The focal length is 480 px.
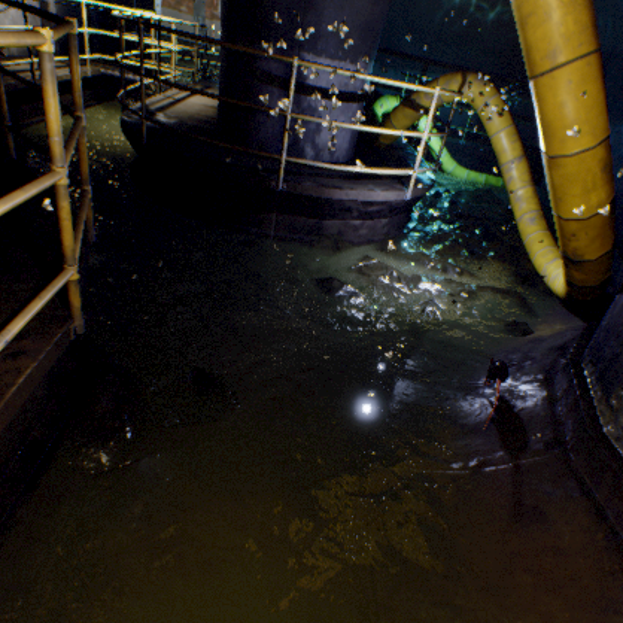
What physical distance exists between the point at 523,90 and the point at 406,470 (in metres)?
14.8

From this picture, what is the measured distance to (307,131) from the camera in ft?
23.1

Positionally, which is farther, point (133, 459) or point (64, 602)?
point (133, 459)

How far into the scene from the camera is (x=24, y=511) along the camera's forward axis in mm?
2416

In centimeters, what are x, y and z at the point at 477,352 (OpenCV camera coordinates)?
(167, 43, 470)

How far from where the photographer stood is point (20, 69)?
9.63m

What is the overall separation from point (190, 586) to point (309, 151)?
611 cm

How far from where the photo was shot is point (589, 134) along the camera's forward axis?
3.16 meters

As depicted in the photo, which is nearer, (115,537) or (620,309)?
(115,537)

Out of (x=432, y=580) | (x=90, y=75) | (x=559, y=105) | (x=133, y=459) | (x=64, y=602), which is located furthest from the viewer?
(x=90, y=75)

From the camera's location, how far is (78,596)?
2.20 m

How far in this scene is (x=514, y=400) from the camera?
3.71m

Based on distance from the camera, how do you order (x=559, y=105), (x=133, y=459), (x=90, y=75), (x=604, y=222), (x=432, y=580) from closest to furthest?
(x=432, y=580), (x=133, y=459), (x=559, y=105), (x=604, y=222), (x=90, y=75)

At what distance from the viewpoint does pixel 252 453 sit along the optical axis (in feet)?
10.6

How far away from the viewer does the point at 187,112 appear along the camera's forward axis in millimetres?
8976

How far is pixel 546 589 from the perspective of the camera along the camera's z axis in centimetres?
230

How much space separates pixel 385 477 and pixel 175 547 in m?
1.36

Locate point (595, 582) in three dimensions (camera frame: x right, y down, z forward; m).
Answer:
(1.48, 1.41, 2.26)

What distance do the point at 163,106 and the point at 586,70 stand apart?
7.65 meters

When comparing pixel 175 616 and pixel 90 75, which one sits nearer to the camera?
pixel 175 616

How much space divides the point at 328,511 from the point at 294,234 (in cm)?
426

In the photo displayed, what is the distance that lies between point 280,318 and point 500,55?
42.2 ft

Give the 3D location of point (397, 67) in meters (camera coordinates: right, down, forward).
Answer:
(2.46, -6.76, 14.34)
